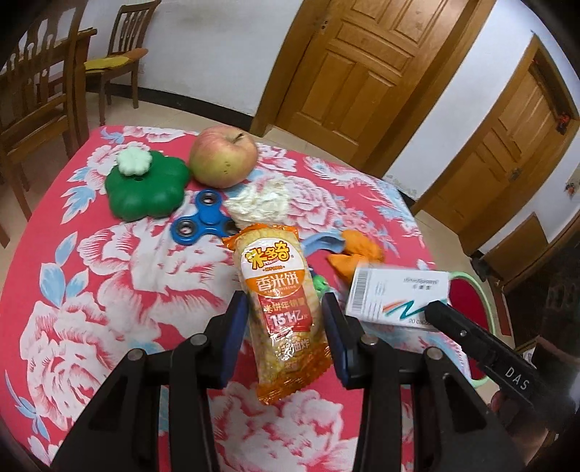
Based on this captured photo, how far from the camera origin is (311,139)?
160.7 cm

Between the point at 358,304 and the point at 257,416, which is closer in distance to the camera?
the point at 257,416

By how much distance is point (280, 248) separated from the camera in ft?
0.41

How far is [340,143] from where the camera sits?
156.2 centimetres

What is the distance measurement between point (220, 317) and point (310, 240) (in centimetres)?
13.8

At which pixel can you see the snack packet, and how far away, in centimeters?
(281,309), 10.8 centimeters

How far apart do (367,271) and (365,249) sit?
46 mm

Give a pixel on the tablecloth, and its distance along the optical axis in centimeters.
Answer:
(108, 290), 13.1 centimeters

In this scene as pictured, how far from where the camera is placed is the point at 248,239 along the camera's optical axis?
125mm

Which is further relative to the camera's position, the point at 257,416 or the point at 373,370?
the point at 257,416

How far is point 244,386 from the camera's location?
133mm

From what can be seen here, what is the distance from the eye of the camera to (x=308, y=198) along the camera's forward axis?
0.28 m

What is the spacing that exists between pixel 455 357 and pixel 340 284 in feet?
0.68

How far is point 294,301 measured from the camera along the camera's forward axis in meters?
0.11

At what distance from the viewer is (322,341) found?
106mm

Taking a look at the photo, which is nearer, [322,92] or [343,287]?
[343,287]

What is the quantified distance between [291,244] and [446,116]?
151.5cm

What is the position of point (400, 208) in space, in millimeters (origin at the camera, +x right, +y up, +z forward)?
(205, 57, 367)

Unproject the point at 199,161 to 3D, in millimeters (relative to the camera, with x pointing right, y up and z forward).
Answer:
(-85, 77, 195)
